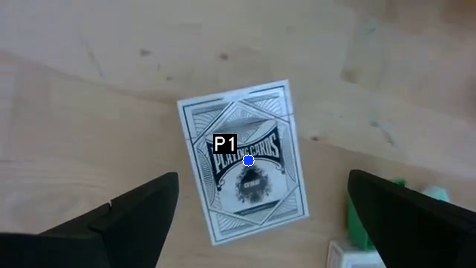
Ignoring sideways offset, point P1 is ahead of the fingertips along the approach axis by 3.5 centimeters.
